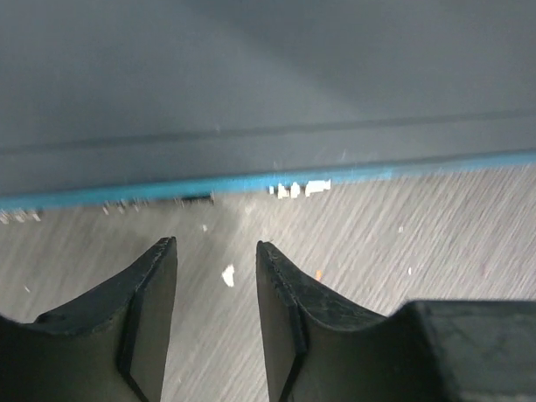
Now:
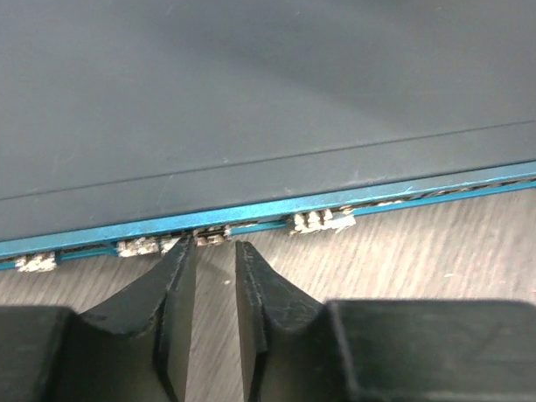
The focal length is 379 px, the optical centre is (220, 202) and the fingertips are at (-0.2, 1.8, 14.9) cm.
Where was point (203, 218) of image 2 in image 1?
[190, 187]
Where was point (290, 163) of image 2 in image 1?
[281, 139]
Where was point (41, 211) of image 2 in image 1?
[19, 170]
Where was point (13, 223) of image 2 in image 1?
out of view
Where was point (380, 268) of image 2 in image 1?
[344, 221]
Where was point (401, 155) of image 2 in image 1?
[392, 138]
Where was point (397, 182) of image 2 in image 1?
[382, 164]
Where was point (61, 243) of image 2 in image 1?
[45, 204]
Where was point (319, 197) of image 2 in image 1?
[305, 174]
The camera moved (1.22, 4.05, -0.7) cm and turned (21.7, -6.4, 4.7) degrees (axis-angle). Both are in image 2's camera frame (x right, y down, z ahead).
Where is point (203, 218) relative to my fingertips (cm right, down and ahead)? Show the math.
Same point in image 1: (190, 187)
Lens distortion: small
Corrected for the turn = (190, 187) rotated by (-21.7, 6.4, -4.7) degrees = (237, 336)
Shift in y = 336 - 218 = 118 px
Pixels from centre = 336 - 202 = 134 px
Depth = (focal length * move down - pixels from centre * move ahead) / shift = (379 * 4.05 - 134 * (-0.7)) / 118 = (1534.95 - (-93.8)) / 118 = 1628.75 / 118 = 13.8 cm
Right of the camera = (x - centre x) * depth / focal length = (203 - 220) * 13.8 / 379 = -0.6 cm
Down from the camera = (y - centre y) * depth / focal length = (218 - 202) * 13.8 / 379 = 0.6 cm
From the fingertips = (right, down, depth) - fingertips = (-0.6, 0.6, 13.8) - (-0.2, 1.8, 14.9) = (-0.4, -1.2, -1.1) cm
Between the fingers? maybe
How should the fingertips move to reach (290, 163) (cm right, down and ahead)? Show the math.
Same point in image 1: (281, 139)
Lens distortion: small
Corrected for the turn = (281, 139) rotated by (-21.7, 6.4, -4.7) degrees = (327, 278)
Shift in y = 278 - 163 = 115 px
Pixels from centre = 278 - 202 = 76 px
Depth = (focal length * move down - pixels from centre * move ahead) / shift = (379 * 4.05 - 76 * (-0.7)) / 115 = (1534.95 - (-53.2)) / 115 = 1588.15 / 115 = 13.8 cm
Right of the camera = (x - centre x) * depth / focal length = (290 - 220) * 13.8 / 379 = 2.5 cm
Down from the camera = (y - centre y) * depth / focal length = (163 - 202) * 13.8 / 379 = -1.4 cm
From the fingertips = (right, down, depth) - fingertips = (2.5, -1.4, 13.8) - (-0.2, 1.8, 14.9) = (2.7, -3.2, -1.1) cm
Between the fingers? no
